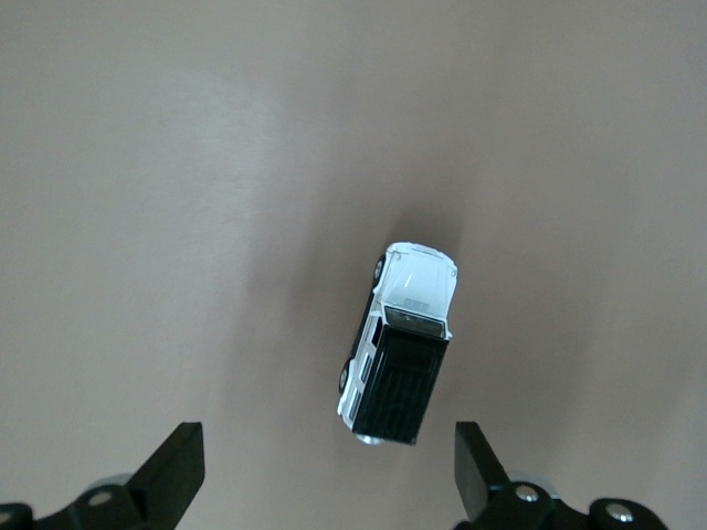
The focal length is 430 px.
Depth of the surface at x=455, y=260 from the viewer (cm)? 30.4 centimeters
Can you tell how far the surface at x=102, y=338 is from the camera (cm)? 27.1 centimeters
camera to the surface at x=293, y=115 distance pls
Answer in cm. 27.3 centimeters
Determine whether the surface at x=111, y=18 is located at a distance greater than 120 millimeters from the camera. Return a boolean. true
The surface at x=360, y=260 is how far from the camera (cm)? 29.3 centimeters
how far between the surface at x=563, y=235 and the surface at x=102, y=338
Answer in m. 0.325 meters
